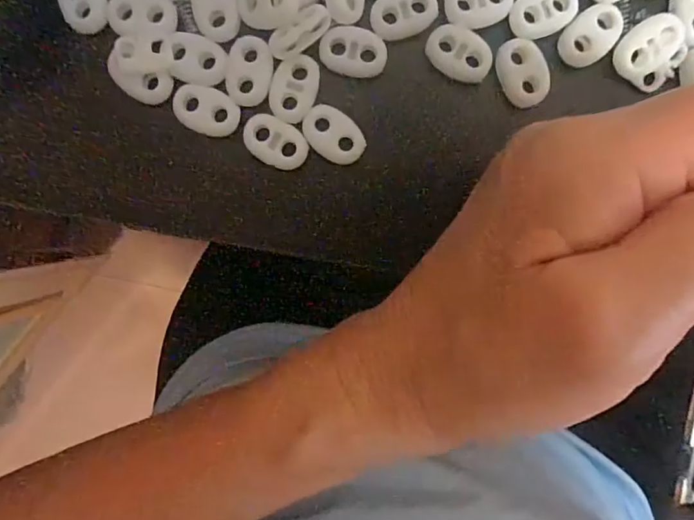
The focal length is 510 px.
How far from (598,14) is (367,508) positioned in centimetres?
20.6

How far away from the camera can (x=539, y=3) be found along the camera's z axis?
16.7cm

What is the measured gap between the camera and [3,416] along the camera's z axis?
0.75m

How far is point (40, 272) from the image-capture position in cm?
76.0

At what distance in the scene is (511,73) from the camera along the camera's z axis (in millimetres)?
169

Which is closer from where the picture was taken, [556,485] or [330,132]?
[330,132]

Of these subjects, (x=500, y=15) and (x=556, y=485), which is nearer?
(x=500, y=15)

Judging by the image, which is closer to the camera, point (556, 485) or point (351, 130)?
point (351, 130)

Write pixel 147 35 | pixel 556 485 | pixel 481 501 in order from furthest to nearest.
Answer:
pixel 556 485, pixel 481 501, pixel 147 35

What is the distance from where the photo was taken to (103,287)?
33.61 inches

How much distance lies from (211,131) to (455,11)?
0.09 metres

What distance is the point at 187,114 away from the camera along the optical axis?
16.9 centimetres

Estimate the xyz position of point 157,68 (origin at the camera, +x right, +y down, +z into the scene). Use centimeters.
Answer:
(-6.3, -6.3, 16.7)

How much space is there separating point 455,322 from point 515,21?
0.388 ft

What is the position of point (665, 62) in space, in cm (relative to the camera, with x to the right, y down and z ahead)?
(10.6, -6.6, 16.9)

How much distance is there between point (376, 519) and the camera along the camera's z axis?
214 mm

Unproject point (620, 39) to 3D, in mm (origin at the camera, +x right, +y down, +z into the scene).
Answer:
(91, -73, 169)

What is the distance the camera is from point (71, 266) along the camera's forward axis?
79.1 centimetres

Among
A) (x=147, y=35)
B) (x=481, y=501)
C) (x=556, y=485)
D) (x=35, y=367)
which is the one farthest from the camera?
(x=35, y=367)

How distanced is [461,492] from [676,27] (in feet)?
0.63

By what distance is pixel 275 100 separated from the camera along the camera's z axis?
0.17 metres

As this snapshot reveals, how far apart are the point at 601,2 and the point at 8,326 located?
805 mm

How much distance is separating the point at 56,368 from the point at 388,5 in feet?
2.80
